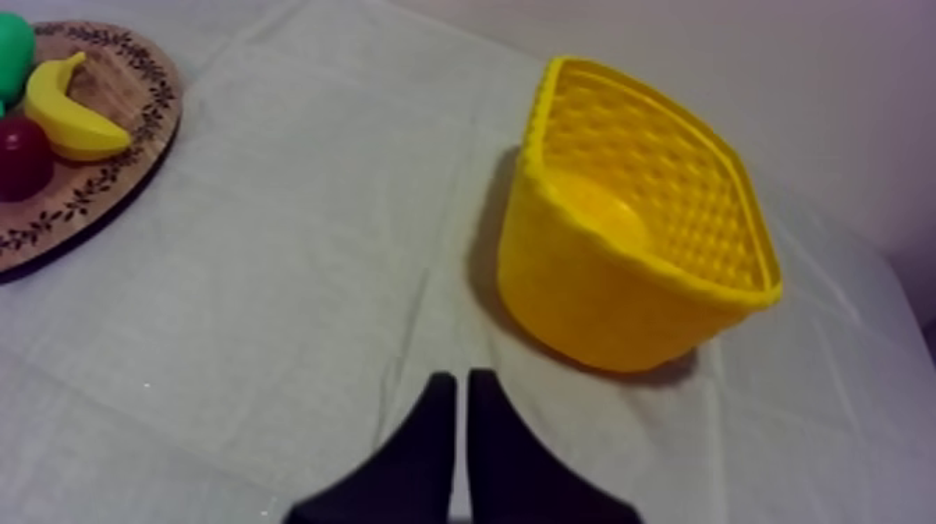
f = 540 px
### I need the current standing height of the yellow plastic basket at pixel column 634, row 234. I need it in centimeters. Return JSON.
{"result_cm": 10.6}

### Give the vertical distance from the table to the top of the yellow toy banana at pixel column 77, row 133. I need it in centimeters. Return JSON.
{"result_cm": 3.5}

